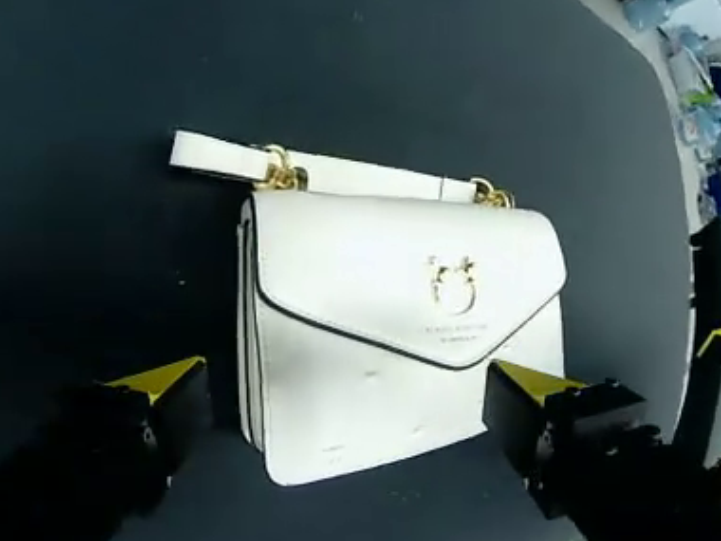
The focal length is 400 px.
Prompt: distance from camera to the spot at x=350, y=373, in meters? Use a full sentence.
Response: From where the picture was taken, the spot at x=350, y=373 is about 0.18 m away.

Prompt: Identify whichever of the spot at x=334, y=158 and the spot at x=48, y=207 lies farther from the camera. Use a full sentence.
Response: Comparing how far the spot at x=334, y=158 and the spot at x=48, y=207 are from the camera, the farther is the spot at x=334, y=158.

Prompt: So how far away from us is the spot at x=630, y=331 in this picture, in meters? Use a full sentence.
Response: The range from the camera to the spot at x=630, y=331 is 0.39 m.

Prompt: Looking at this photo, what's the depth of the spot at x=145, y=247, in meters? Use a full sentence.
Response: Seen from the camera, the spot at x=145, y=247 lies at a depth of 0.19 m.

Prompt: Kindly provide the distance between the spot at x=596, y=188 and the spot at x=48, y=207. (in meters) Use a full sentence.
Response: The actual distance between the spot at x=596, y=188 and the spot at x=48, y=207 is close to 0.47 m.

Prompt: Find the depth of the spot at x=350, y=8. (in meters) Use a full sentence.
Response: Looking through the camera, the spot at x=350, y=8 is about 0.25 m away.

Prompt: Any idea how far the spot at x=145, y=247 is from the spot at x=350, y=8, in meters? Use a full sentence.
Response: The distance separating the spot at x=145, y=247 and the spot at x=350, y=8 is roughly 0.22 m.

